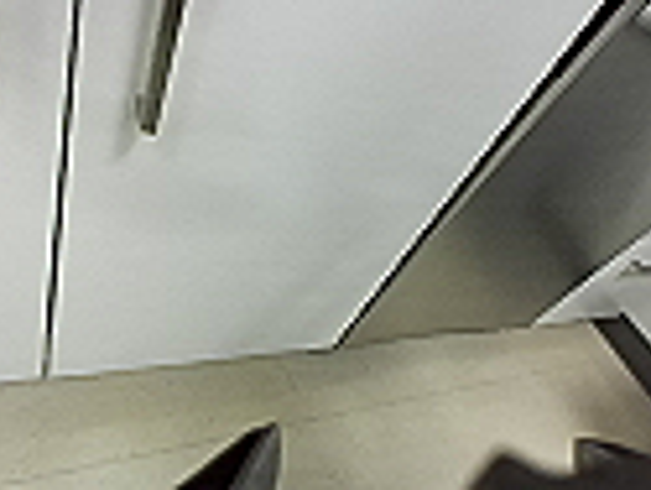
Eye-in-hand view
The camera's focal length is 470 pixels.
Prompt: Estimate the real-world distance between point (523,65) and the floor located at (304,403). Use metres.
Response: 0.700 metres

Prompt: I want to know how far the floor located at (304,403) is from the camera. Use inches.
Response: 36.2 inches

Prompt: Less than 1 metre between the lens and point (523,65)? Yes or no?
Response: Yes

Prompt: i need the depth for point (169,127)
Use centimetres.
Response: 44.0 centimetres

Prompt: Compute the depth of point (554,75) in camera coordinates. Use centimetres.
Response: 53.2 centimetres

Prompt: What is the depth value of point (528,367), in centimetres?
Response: 127.9 centimetres

